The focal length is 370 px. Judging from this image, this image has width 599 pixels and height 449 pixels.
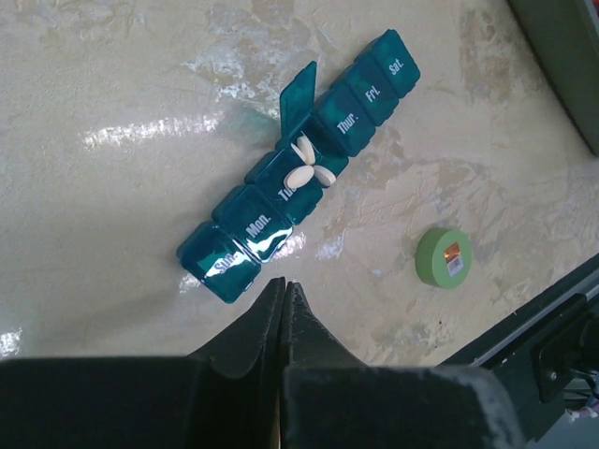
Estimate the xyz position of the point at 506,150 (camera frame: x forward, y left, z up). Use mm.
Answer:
(349, -194, 75)

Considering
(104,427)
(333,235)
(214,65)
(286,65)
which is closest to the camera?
(104,427)

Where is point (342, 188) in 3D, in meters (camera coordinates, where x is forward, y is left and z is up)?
(0.255, -0.026, 0.027)

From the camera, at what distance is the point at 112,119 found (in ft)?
0.593

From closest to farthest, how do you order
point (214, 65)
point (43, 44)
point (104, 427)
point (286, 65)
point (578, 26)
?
point (104, 427)
point (43, 44)
point (214, 65)
point (286, 65)
point (578, 26)

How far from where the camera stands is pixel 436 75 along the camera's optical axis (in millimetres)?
292

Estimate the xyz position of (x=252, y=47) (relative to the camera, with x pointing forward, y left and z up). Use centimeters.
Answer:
(21.4, 3.1, 10.6)

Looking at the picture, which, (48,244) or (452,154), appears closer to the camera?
(48,244)

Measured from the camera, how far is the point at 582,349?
0.423 metres

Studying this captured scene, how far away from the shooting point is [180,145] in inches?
7.80

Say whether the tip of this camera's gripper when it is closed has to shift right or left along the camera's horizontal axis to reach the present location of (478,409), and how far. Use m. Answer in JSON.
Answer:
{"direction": "right", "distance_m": 0.023}

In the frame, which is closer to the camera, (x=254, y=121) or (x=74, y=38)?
(x=74, y=38)

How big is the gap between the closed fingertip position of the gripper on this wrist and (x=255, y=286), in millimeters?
84

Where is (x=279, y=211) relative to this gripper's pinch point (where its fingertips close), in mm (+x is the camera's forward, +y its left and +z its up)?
(57, 6, 33)

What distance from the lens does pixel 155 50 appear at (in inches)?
7.40

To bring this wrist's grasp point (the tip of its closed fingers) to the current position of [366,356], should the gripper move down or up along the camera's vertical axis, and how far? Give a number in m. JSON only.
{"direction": "down", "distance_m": 0.075}

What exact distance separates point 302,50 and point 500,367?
354 millimetres

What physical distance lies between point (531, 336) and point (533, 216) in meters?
0.133

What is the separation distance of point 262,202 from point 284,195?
14 mm

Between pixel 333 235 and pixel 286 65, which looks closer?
pixel 286 65

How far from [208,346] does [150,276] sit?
0.425 ft

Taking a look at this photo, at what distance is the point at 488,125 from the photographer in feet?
1.085

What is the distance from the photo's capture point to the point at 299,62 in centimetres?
23.0

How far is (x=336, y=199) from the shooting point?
0.831 feet

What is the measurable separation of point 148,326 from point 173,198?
0.234ft

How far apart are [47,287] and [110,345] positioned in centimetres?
4.3

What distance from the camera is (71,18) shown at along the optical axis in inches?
6.65
